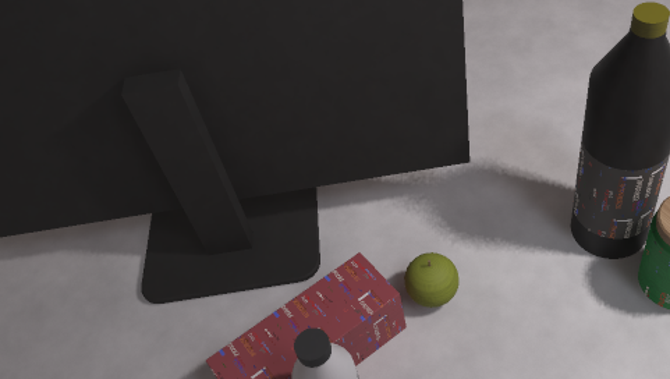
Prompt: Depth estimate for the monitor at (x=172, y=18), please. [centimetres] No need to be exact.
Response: 65 centimeters

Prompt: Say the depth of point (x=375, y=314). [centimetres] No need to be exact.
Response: 72 centimeters

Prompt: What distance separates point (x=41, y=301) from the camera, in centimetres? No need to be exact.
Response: 90 centimeters

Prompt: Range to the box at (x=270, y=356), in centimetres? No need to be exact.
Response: 71 centimeters

